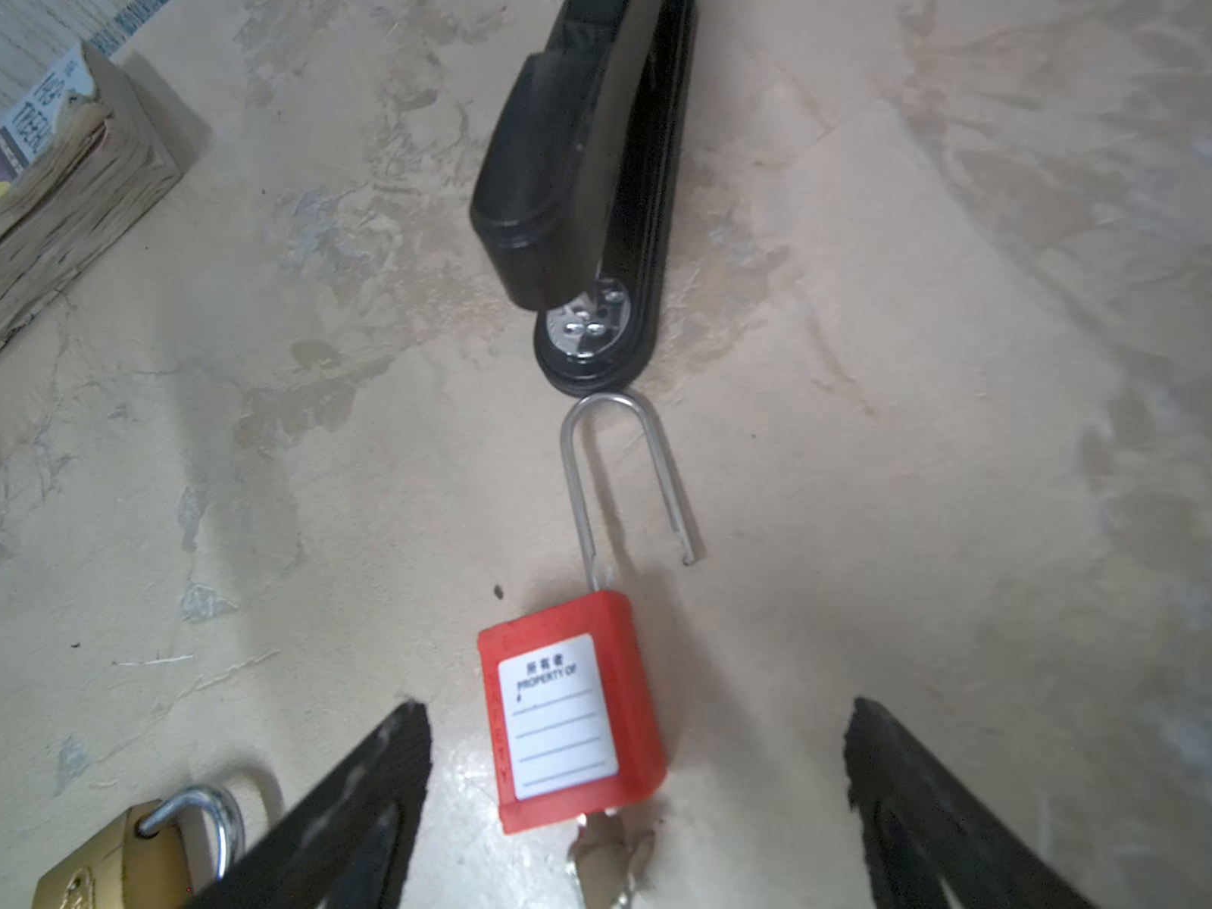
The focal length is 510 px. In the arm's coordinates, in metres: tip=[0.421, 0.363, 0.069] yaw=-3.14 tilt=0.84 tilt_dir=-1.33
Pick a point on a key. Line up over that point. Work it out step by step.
Key: pixel (604, 854)
Where the gripper would land: (677, 709)
Offset right in the picture ≈ -0.016 m
Offset up in the picture ≈ -0.028 m
Picture right, in the arm's axes = (cos(yaw), sin(yaw)) = (cos(-3.14), sin(-3.14)) = (-1.000, -0.002)
Picture up, in the arm's axes = (-sin(yaw), cos(yaw)) = (0.002, -1.000)
Move = offset right × picture right + offset up × picture up = -0.016 × (-1.000, -0.002) + (-0.028) × (0.002, -1.000) = (0.016, 0.028) m
New position = tip + move = (0.421, 0.363) + (0.016, 0.028) = (0.437, 0.391) m
Length of the move = √(0.016² + 0.028²) = 0.032 m
Lined up before the move (within 0.02 m)? 0.032 ≥ 0.02, so no
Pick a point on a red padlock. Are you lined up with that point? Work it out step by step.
Red padlock: pixel (570, 721)
Where the gripper would land: (677, 709)
Offset right in the picture ≈ -0.023 m
Offset up in the picture ≈ -0.001 m
Picture right, in the arm's axes = (cos(yaw), sin(yaw)) = (cos(-3.14), sin(-3.14)) = (-1.000, -0.002)
Picture up, in the arm's axes = (-sin(yaw), cos(yaw)) = (0.002, -1.000)
Move = offset right × picture right + offset up × picture up = -0.023 × (-1.000, -0.002) + (-0.001) × (0.002, -1.000) = (0.023, 0.001) m
New position = tip + move = (0.421, 0.363) + (0.023, 0.001) = (0.444, 0.364) m
Length of the move = √(0.023² + 0.001²) = 0.023 m
Lined up (within 0.02 m)? 0.023 ≥ 0.02, so no
